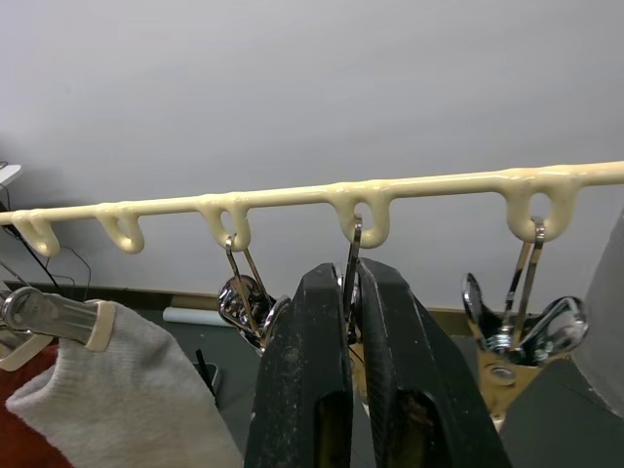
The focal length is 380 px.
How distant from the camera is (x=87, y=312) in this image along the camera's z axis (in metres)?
0.168

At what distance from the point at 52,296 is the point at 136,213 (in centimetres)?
4.9

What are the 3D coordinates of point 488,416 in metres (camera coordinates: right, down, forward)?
(0.029, 0.030, 0.060)

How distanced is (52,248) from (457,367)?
0.196 meters

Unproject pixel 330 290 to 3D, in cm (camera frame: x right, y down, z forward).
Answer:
(0.4, 1.3, 8.3)

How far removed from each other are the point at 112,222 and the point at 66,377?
7.5cm

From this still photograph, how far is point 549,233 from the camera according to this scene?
116 millimetres

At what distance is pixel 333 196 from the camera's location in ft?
0.381

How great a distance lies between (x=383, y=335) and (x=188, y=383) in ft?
0.624

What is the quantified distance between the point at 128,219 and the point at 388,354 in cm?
13.1

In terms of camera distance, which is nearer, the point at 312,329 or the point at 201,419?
the point at 312,329

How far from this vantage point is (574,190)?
0.350 ft

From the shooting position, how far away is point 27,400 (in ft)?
0.554

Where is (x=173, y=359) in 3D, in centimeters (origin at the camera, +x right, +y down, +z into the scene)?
(-8.0, 7.4, 22.0)

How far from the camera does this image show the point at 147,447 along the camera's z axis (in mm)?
209

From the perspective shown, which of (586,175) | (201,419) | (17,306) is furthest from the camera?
(201,419)

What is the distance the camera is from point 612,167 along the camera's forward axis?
4.14 inches

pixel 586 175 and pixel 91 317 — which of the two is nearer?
pixel 586 175

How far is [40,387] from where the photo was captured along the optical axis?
0.174 meters

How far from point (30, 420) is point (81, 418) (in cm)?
2.0

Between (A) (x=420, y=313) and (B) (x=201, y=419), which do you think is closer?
(A) (x=420, y=313)

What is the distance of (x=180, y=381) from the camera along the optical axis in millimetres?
219

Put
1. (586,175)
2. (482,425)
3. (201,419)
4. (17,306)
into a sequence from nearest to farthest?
(482,425) → (586,175) → (17,306) → (201,419)
